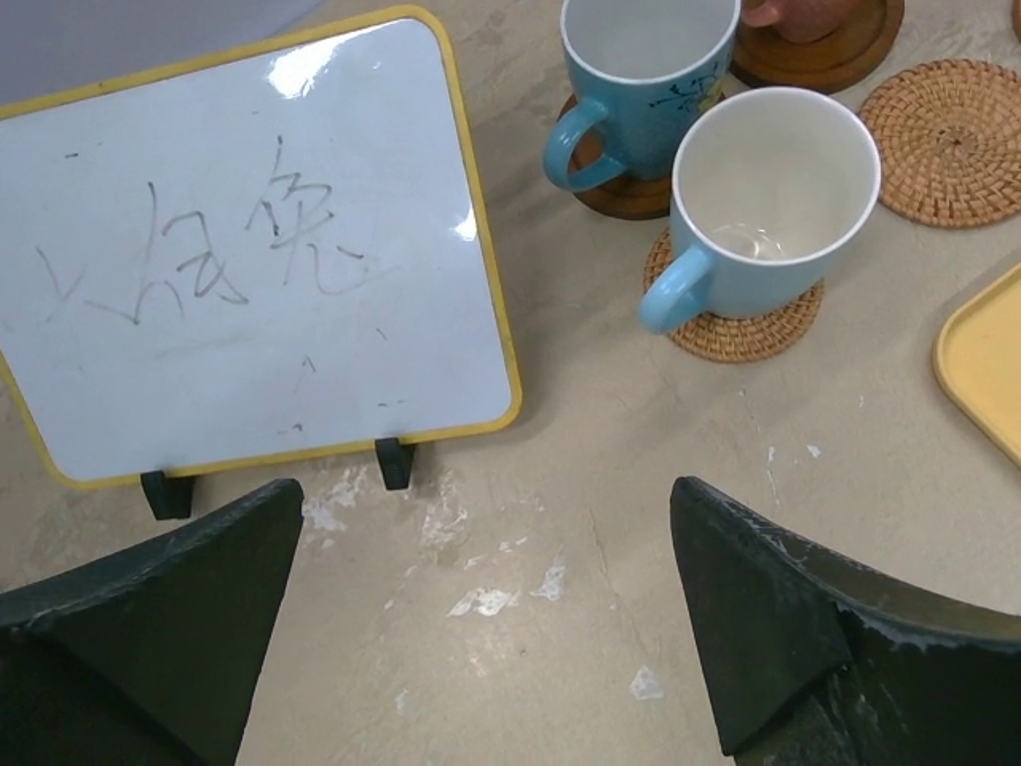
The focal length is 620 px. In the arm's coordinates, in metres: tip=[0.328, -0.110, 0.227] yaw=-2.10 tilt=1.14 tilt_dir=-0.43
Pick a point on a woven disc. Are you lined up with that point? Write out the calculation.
Woven disc: pixel (734, 332)
Where the gripper would land if lowered vertically: (582, 542)
Offset right in the image ≈ 0.091 m
Offset up in the image ≈ 0.114 m
Image right, in the arm's axes = (cos(yaw), sin(yaw)) = (cos(-2.10), sin(-2.10)) = (-0.505, -0.863)
Image up, in the arm's axes = (-sin(yaw), cos(yaw)) = (0.863, -0.505)
Move = offset right × image right + offset up × image up = 0.091 × (-0.505, -0.863) + 0.114 × (0.863, -0.505) = (0.052, -0.136) m
New position = tip + move = (0.328, -0.110) + (0.052, -0.136) = (0.380, -0.246) m
Length of the move = √(0.052² + (-0.136)²) = 0.146 m
Lined up (within 0.02 m)? 0.146 ≥ 0.02, so no
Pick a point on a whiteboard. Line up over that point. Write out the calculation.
Whiteboard: pixel (256, 240)
Where the gripper would land if lowered vertically: (582, 542)
Offset right in the image ≈ -0.153 m
Offset up in the image ≈ 0.149 m
Image right, in the arm's axes = (cos(yaw), sin(yaw)) = (cos(-2.10), sin(-2.10)) = (-0.505, -0.863)
Image up, in the arm's axes = (-sin(yaw), cos(yaw)) = (0.863, -0.505)
Move = offset right × image right + offset up × image up = -0.153 × (-0.505, -0.863) + 0.149 × (0.863, -0.505) = (0.206, 0.057) m
New position = tip + move = (0.328, -0.110) + (0.206, 0.057) = (0.534, -0.053) m
Length of the move = √(0.206² + 0.057²) = 0.214 m
Lined up to begin with (within 0.02 m)? 0.214 ≥ 0.02, so no
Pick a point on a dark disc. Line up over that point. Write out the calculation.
Dark disc: pixel (614, 189)
Where the gripper would land if lowered vertically: (582, 542)
Offset right in the image ≈ 0.030 m
Offset up in the image ≈ 0.209 m
Image right, in the arm's axes = (cos(yaw), sin(yaw)) = (cos(-2.10), sin(-2.10)) = (-0.505, -0.863)
Image up, in the arm's axes = (-sin(yaw), cos(yaw)) = (0.863, -0.505)
Move = offset right × image right + offset up × image up = 0.030 × (-0.505, -0.863) + 0.209 × (0.863, -0.505) = (0.165, -0.131) m
New position = tip + move = (0.328, -0.110) + (0.165, -0.131) = (0.493, -0.241) m
Length of the move = √(0.165² + (-0.131)²) = 0.211 m
Lined up to begin with (within 0.02 m)? 0.211 ≥ 0.02, so no
